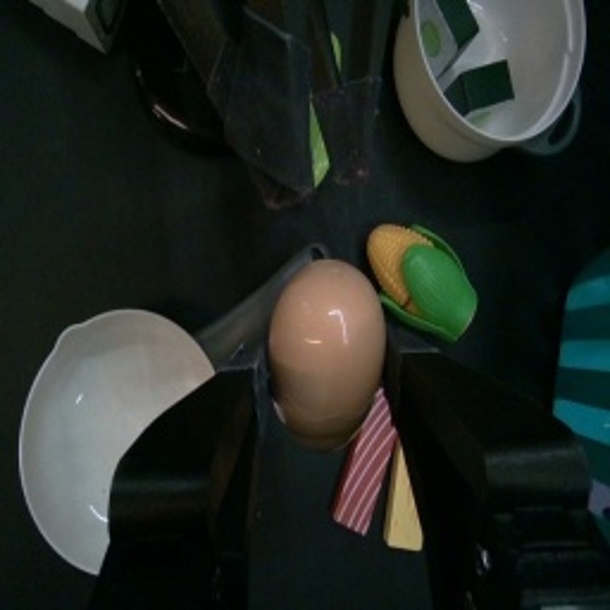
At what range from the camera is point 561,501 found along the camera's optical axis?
7.1cm

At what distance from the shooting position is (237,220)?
0.272 m

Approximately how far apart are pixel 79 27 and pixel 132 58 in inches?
1.35

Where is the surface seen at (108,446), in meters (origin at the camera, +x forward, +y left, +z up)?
(0.244, 0.130, -0.071)

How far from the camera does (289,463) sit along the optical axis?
0.269 metres

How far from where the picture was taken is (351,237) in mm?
286

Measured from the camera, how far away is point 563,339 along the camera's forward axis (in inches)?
11.89

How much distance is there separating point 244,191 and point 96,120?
10.8 cm

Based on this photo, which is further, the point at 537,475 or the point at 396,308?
the point at 396,308

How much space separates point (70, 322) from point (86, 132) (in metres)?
0.100

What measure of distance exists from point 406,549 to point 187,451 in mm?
255

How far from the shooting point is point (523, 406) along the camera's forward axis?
84mm

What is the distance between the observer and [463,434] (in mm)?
80

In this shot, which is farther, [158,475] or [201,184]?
[201,184]

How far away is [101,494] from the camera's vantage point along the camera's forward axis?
23.8 cm

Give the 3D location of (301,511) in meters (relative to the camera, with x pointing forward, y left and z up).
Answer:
(0.268, 0.004, -0.112)

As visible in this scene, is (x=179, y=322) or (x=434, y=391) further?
(x=179, y=322)

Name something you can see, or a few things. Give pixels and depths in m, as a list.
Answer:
- tan egg (325,344): 0.112 m
- green-striped bowl (587,356): 0.272 m
